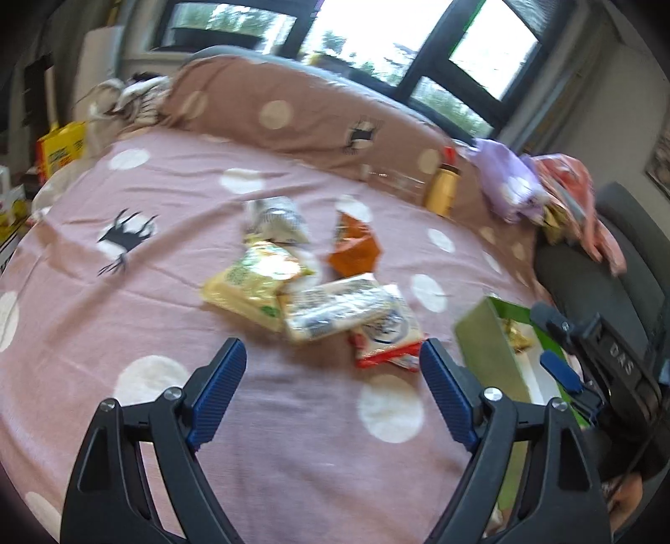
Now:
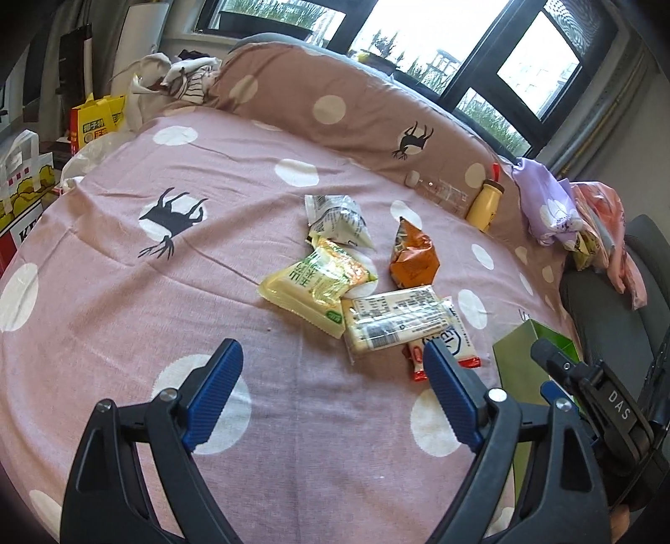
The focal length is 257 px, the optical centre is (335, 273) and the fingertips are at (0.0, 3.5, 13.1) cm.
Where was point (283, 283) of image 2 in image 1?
[221, 285]
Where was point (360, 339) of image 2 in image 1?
[297, 330]
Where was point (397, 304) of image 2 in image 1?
[334, 294]
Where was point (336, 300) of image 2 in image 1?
[271, 295]
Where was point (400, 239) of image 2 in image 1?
[340, 231]
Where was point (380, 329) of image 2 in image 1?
[315, 319]
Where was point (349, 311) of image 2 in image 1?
[286, 305]
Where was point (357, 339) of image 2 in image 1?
[293, 331]
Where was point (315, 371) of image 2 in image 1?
[256, 364]
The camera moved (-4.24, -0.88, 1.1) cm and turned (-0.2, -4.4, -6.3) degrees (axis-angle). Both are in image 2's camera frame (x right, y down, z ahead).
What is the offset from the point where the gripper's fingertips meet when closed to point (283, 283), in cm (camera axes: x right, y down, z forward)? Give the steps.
Match in image 1: (221, 285)
Lens distortion: too large to triangulate
Estimated depth ~ 20.5 cm
Right of the camera ~ -4.3 cm
Down from the camera ~ 0.9 cm
Offset = (right, down, depth) - fingertips = (-4.3, 0.9, 20.5) - (0.0, 3.5, 13.1) = (-4.3, -2.6, 7.4) cm
If I closed now, would that point be between the fingertips? no
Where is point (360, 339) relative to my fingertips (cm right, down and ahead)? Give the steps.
Match in image 1: (297, 330)
Lens distortion: small
Without the rotation = (297, 330) rotated by (0.2, 4.4, 6.3) degrees = (311, 325)
Disparity in x = 311 - 360 = -49 px
Pixels from centre = 311 - 335 = -24 px
Depth = (focal length * move right - pixels from centre * move ahead) / disparity = (257 * (-4.24) - (-24) * 1.1) / (-49) = (-1089.68 - (-26.4)) / (-49) = -1063.28 / (-49) = 21.7 cm
Right of the camera ~ 2.2 cm
Down from the camera ~ 5.7 cm
Offset = (right, down, depth) - fingertips = (2.2, 5.7, 21.7) - (0.0, 3.5, 13.1) = (2.2, 2.2, 8.6) cm
If I closed now, would that point be between the fingertips? no
